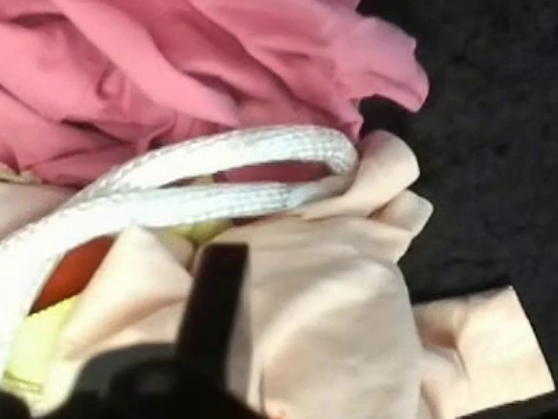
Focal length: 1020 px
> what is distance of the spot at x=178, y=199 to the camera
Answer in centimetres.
about 36.5 centimetres
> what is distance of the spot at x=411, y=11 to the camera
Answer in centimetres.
about 42.9 centimetres
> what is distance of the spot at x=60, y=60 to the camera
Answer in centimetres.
about 37.8 centimetres
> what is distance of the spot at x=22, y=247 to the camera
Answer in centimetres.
about 35.8 centimetres
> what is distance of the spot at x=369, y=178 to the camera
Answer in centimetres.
about 40.8 centimetres
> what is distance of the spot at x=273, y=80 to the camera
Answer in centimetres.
about 39.0 centimetres
